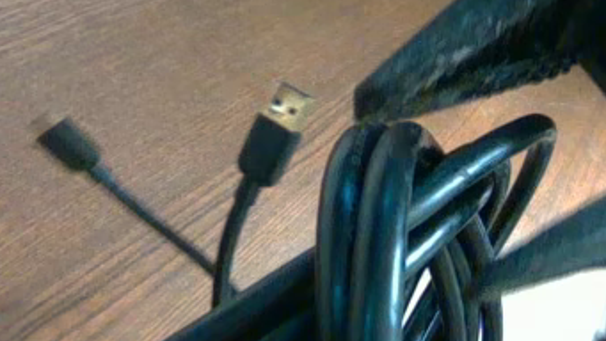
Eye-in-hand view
From the camera's viewpoint, the farther of the point at 393,286 and the point at 375,87 is the point at 375,87.
From the camera's viewpoint, the farther of the point at 333,57 and the point at 146,205 is the point at 333,57.
From the camera's viewpoint, the farther of the point at 567,340 and the point at 343,178 is the point at 567,340.
The camera's distance to the point at 310,153 comes out to 464 millimeters.
In the real scene, the point at 146,205 and the point at 375,87 are separated by 286 millimeters, point to point.
Taking depth into account, the point at 343,178 and the point at 310,153 are 384 millimeters apart.
